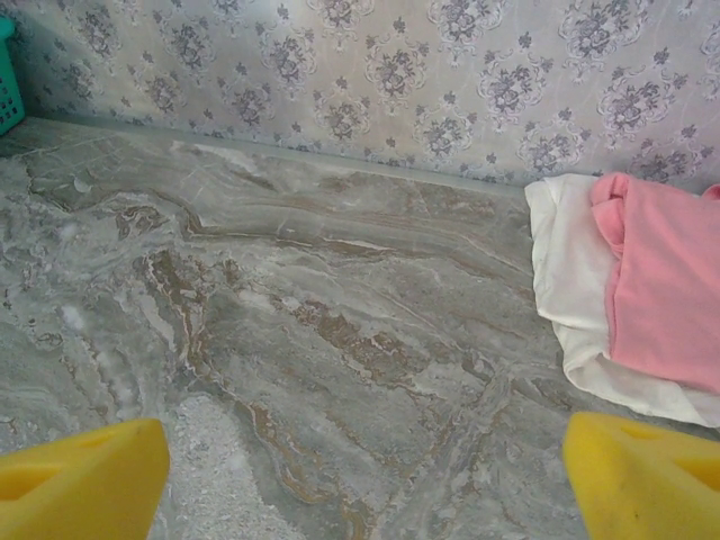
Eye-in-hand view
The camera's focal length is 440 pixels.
<question>How much further along its pointing direction must the tool tip go to reach the level of the pink t-shirt seen at (669, 281)?</question>
<answer>257mm</answer>
<question>Compute the lateral displacement of the pink t-shirt seen at (669, 281) from the center of the fingertips.</question>
<answer>260mm right</answer>
